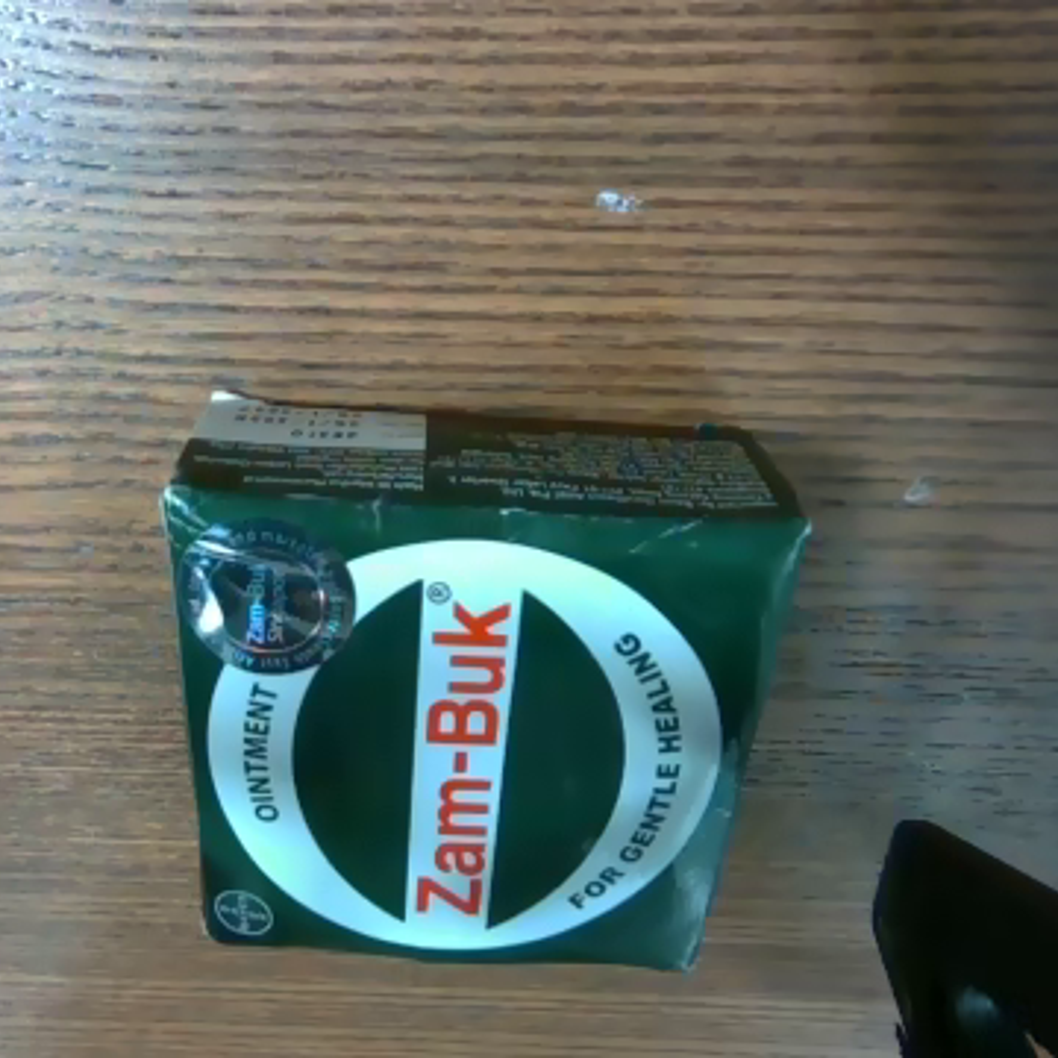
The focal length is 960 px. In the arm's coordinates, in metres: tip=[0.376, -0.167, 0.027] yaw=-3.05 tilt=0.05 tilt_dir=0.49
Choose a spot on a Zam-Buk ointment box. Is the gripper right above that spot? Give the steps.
Zam-Buk ointment box: at (483, 706)
Where the gripper would land: (422, 793)
Error right in the image: about 0.006 m
Error up in the image: about 0.011 m
Image right, in the arm's axes = (cos(yaw), sin(yaw)) = (cos(-3.05), sin(-3.05)) = (-0.996, -0.091)
Image up, in the arm's axes = (-sin(yaw), cos(yaw)) = (0.091, -0.996)
Move = error right * image right + error up * image up = 0.006 * (-0.996, -0.091) + 0.011 * (0.091, -0.996) = (-0.005, -0.012) m
Target = tip + move = (0.376, -0.167) + (-0.005, -0.012) = (0.371, -0.179) m
Length of the move = sqrt((-0.005)^2 + (-0.012)^2) = 0.013 m
Lined up (within 0.02 m)? 0.013 < 0.02, so yes
